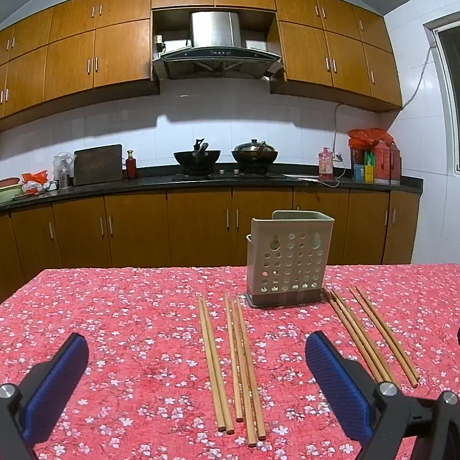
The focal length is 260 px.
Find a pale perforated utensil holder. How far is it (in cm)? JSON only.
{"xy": [288, 247], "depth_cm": 37.8}
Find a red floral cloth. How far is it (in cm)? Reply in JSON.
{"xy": [136, 452], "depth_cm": 18.1}
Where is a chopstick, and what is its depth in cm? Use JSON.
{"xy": [368, 307], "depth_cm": 38.4}
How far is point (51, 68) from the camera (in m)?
1.31
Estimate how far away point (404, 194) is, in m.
1.47
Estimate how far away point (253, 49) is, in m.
1.26
